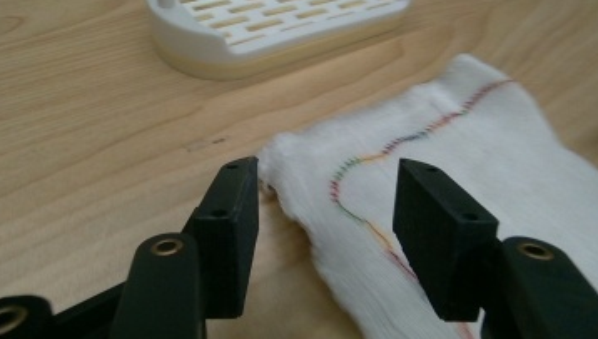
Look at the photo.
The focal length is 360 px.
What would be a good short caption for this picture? Black gripper over a white cloth
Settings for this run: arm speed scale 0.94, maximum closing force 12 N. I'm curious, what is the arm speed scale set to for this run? 0.94
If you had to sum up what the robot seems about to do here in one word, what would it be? Grasping
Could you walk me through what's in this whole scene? Two black gripper fingers reach in from the bottom of the view over a white cloth with a wavy line of multicoloured stitching. The cloth lies on a light wood-grain surface. Behind it, near the top, is a white slotted object with a cream-coloured base.
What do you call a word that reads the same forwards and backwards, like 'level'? A palindrome
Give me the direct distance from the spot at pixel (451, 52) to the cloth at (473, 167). 10.1cm
